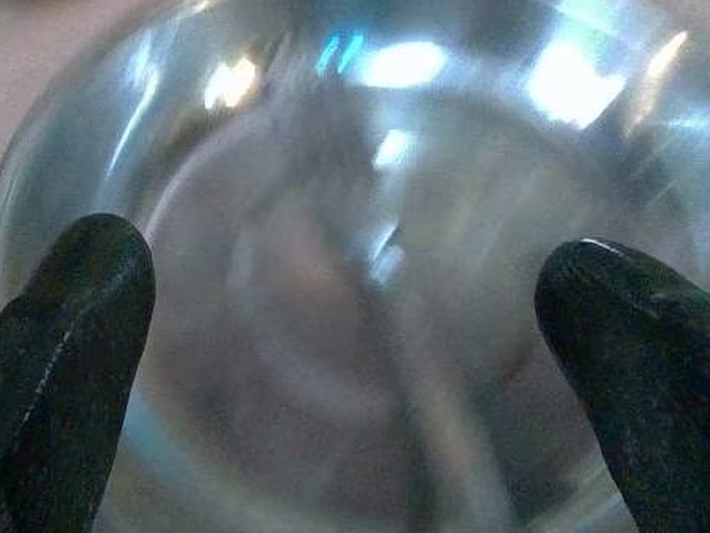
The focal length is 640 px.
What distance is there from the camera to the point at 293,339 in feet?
0.481

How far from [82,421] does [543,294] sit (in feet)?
0.229

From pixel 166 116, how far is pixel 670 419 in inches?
5.40

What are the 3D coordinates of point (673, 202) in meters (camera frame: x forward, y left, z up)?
(0.159, -0.078, 0.016)

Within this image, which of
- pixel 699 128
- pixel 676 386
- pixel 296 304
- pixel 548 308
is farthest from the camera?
pixel 699 128

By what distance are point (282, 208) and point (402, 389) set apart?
54mm

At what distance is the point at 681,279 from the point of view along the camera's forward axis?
3.30 inches

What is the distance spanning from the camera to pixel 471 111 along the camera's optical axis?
0.171 m

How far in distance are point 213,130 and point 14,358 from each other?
112mm

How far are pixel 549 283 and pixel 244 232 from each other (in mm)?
82

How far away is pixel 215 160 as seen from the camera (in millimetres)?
164

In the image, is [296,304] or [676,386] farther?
[296,304]

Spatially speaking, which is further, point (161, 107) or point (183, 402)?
point (161, 107)

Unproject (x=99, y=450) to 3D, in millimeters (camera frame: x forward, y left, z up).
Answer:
(77, 32, -23)

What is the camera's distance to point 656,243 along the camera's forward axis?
154mm

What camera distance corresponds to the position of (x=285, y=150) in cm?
16.4

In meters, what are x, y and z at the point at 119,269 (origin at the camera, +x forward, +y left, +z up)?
(0.083, 0.032, 0.000)

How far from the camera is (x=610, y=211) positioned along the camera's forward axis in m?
0.158

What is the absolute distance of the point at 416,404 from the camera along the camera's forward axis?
0.455 ft

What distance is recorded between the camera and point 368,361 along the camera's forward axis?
0.144 metres

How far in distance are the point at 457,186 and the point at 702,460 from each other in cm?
10.2

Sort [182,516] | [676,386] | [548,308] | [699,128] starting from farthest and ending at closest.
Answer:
[699,128]
[182,516]
[548,308]
[676,386]

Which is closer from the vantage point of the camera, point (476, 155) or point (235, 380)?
point (235, 380)
